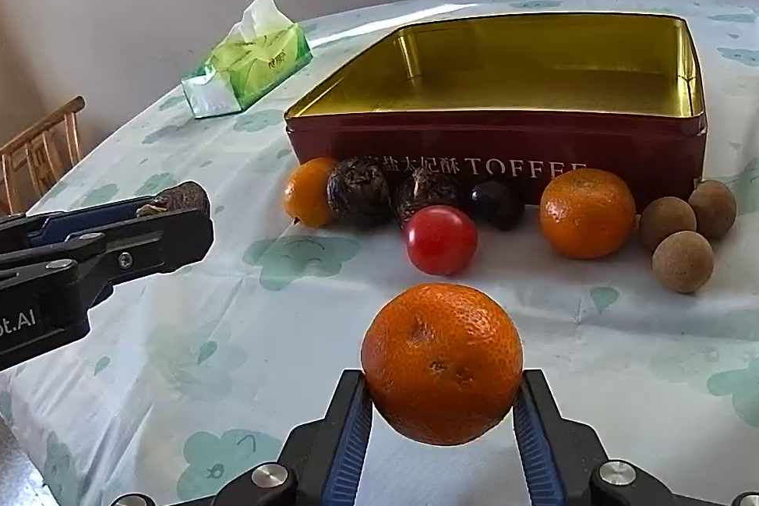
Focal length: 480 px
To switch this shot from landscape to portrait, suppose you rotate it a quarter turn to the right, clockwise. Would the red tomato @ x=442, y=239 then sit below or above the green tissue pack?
Below.

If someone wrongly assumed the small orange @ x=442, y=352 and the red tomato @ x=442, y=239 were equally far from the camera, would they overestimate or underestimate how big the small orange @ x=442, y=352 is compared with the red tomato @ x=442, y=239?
Overestimate.

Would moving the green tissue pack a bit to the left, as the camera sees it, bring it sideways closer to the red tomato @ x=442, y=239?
No.

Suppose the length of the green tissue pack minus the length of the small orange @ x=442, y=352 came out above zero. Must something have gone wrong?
No.

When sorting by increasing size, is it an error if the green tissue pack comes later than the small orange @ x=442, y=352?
No.

